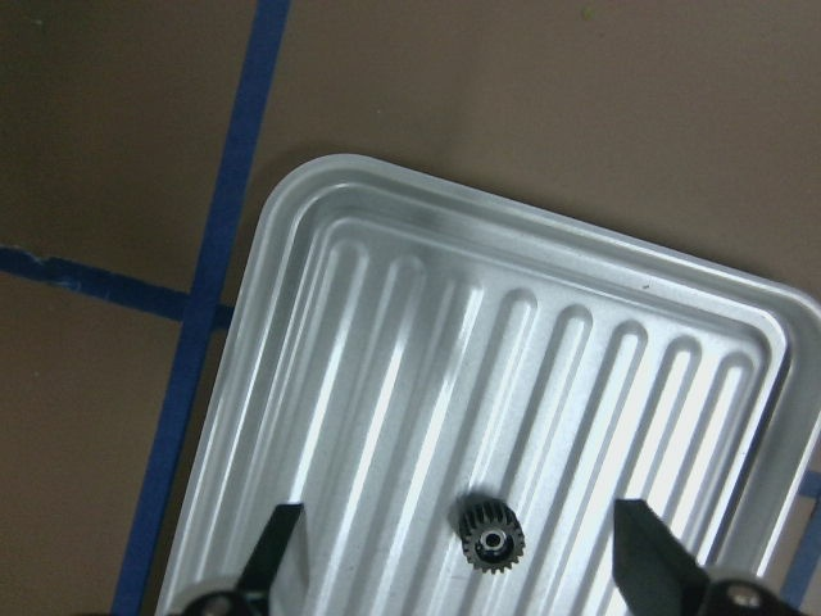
> How much up-down offset separates the gear from the TCP's approach line in the tool frame (inches)? No need to be exact. Format: JSON Count down as positive.
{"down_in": 1}
> Say whether the arm needs to shift left or right to align with the gear. Format: JSON
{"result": "right"}
> Along the approach direction, how far must the gripper still advance to reach the gear (inches)? No need to be exact. Format: JSON
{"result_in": 2}
